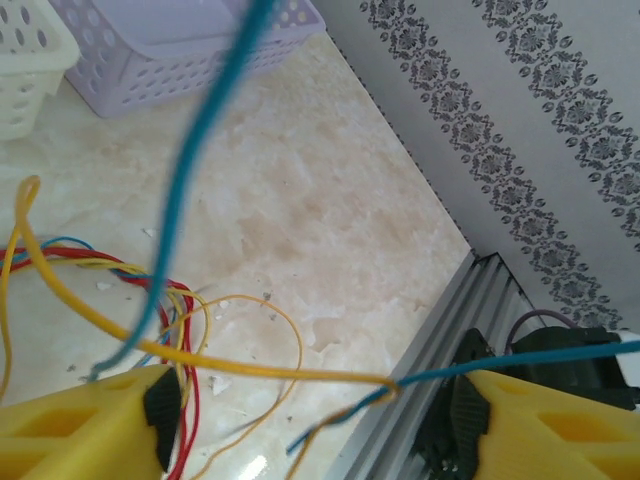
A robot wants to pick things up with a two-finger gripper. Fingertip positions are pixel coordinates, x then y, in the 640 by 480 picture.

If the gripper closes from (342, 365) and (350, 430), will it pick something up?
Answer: Yes

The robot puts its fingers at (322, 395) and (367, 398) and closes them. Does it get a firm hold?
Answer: No

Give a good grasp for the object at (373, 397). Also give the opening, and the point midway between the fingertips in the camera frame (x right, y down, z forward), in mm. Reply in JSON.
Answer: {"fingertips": [[334, 361], [345, 437]], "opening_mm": 58, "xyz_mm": [22, 125, 317]}

